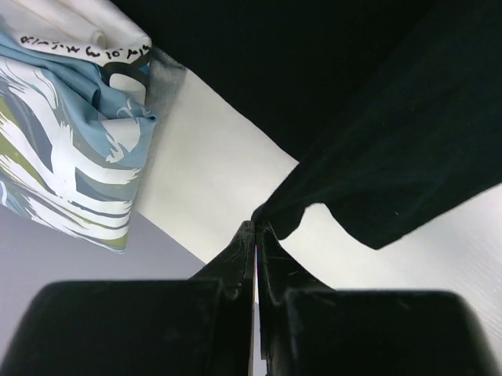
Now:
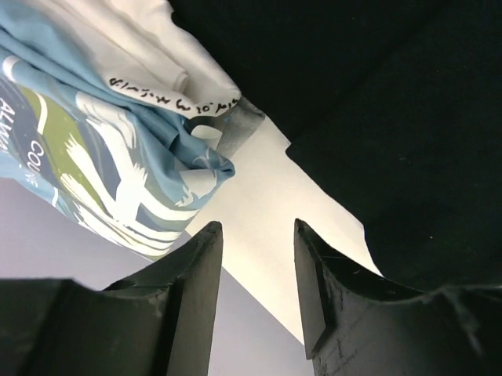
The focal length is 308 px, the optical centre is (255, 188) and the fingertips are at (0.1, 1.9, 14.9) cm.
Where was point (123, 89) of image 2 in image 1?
[34, 45]
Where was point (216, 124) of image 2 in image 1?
[134, 75]
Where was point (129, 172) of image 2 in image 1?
[57, 135]
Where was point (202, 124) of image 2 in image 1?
[118, 73]
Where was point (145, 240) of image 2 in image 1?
[95, 218]
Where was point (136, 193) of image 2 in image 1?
[68, 156]
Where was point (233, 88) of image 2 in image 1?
[142, 35]
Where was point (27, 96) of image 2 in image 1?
out of view
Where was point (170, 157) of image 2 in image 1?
[92, 110]
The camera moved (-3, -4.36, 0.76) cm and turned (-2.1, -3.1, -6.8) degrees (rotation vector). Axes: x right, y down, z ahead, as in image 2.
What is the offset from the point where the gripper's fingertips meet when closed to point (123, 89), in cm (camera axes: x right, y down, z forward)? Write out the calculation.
Match in image 1: (34, 45)
Lens distortion: small
With the camera's turn undone = (34, 45) rotated by (2.1, 3.1, 6.8) degrees = (73, 12)
Disparity in y = 12 - 89 = -77 px
Pixels from centre = 12 - 188 = -176 px
Depth = (focal length * move down - pixels from centre * move ahead) / disparity = (308 * (-4.36) - (-176) * 0.76) / (-77) = (-1342.88 - (-133.76)) / (-77) = -1209.12 / (-77) = 15.7 cm
Right of the camera = (x - centre x) * depth / focal length = (123 - 255) * 15.7 / 308 = -6.7 cm
Down from the camera = (y - centre y) * depth / focal length = (89 - 188) * 15.7 / 308 = -5.0 cm
From the fingertips = (right, down, depth) - fingertips = (-6.7, -5.0, 15.7) - (0.1, 1.9, 14.9) = (-6.8, -6.9, 0.8) cm
Between the fingers? no
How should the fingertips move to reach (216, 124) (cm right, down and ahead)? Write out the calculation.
Match in image 1: (134, 75)
Lens distortion: small
With the camera's turn undone = (134, 75) rotated by (2.1, 3.1, 6.8) degrees = (166, 52)
Disparity in y = 52 - 124 = -72 px
Pixels from centre = 52 - 188 = -136 px
Depth = (focal length * move down - pixels from centre * move ahead) / disparity = (308 * (-4.36) - (-136) * 0.76) / (-72) = (-1342.88 - (-103.36)) / (-72) = -1239.52 / (-72) = 17.2 cm
Right of the camera = (x - centre x) * depth / focal length = (216 - 255) * 17.2 / 308 = -2.2 cm
Down from the camera = (y - centre y) * depth / focal length = (124 - 188) * 17.2 / 308 = -3.6 cm
From the fingertips = (right, down, depth) - fingertips = (-2.2, -3.6, 17.2) - (0.1, 1.9, 14.9) = (-2.3, -5.5, 2.3) cm
Between the fingers? no
